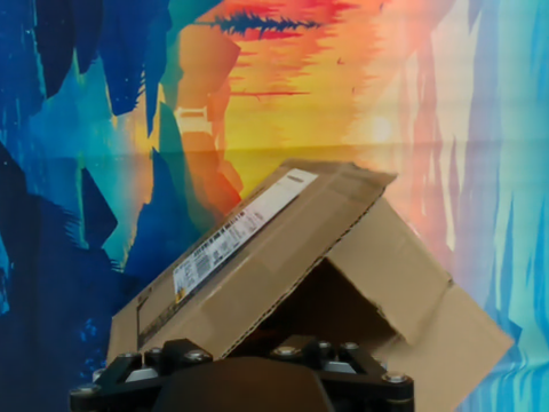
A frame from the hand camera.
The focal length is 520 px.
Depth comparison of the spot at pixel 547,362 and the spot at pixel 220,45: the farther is the spot at pixel 547,362.
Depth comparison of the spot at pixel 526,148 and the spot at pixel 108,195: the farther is the spot at pixel 526,148.
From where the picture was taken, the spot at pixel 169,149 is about 17.2 in away.
